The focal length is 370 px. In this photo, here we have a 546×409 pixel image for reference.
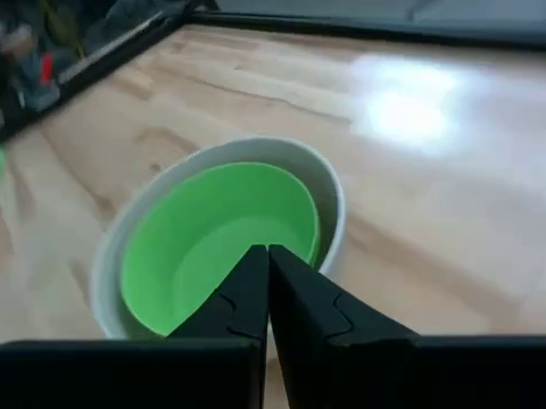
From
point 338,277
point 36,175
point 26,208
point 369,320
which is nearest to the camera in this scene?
point 369,320

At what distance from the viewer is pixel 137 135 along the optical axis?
463 millimetres

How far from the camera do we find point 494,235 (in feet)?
0.764

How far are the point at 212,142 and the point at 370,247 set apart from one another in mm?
217

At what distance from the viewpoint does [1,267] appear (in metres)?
0.360

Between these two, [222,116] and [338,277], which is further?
[222,116]

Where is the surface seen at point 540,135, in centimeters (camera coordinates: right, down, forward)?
(18.5, -4.8, 27.3)

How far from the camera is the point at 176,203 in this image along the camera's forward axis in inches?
9.32

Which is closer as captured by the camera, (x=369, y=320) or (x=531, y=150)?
(x=369, y=320)

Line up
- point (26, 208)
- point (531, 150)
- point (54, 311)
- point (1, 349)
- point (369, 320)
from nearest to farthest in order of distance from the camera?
1. point (1, 349)
2. point (369, 320)
3. point (531, 150)
4. point (54, 311)
5. point (26, 208)

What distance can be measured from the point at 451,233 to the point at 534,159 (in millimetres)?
81

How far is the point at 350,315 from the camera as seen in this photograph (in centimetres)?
6.6

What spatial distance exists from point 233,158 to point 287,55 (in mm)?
292

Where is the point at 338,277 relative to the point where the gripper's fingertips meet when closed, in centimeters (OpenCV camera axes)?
(4.1, 2.9, 13.3)

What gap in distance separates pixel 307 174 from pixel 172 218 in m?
0.092

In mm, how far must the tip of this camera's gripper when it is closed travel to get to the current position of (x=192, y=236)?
145

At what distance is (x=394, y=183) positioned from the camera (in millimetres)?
283

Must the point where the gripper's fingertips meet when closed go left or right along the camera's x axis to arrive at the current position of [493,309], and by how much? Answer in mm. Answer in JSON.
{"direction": "right", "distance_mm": 115}

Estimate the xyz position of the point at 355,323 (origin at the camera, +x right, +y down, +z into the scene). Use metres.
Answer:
(0.014, 0.020, 0.064)

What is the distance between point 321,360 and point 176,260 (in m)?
0.190

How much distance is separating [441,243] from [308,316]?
0.197 meters

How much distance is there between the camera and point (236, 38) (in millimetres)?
582

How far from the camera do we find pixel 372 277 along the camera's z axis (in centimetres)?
23.6

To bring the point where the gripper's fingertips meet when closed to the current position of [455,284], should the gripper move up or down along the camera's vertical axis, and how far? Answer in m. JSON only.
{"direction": "down", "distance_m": 0.028}

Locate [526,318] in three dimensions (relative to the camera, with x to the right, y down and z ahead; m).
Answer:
(0.126, 0.057, 0.197)

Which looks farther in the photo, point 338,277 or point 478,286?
point 338,277

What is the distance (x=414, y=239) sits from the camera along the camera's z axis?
24.6cm
